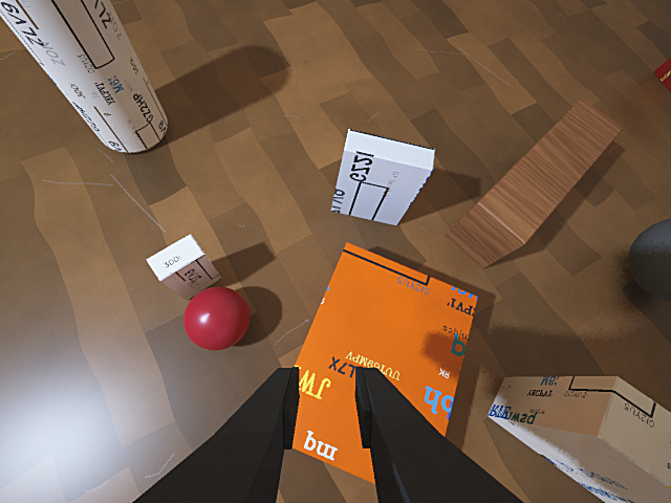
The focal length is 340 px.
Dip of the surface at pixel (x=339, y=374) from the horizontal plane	0°
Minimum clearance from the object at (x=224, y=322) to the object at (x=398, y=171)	97 mm
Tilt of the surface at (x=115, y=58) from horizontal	90°
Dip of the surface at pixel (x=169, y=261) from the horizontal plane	0°
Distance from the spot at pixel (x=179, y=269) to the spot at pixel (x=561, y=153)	274 mm
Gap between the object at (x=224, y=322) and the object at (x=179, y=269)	8 mm
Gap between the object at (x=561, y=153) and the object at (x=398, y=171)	40 mm
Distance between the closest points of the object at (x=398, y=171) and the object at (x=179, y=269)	98 mm
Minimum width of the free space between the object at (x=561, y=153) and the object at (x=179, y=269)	177 mm
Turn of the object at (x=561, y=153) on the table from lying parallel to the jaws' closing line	44°
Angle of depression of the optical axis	68°
